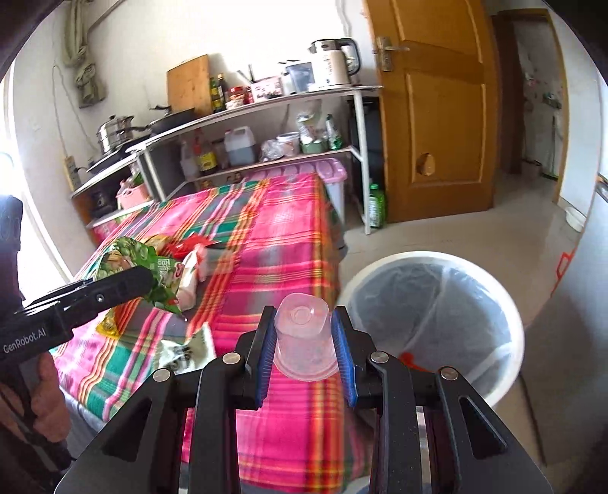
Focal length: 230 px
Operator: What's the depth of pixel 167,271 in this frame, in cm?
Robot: 14.9 cm.
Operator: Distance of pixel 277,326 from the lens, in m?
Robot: 0.109 m.
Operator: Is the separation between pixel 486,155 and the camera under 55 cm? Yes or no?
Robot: No.
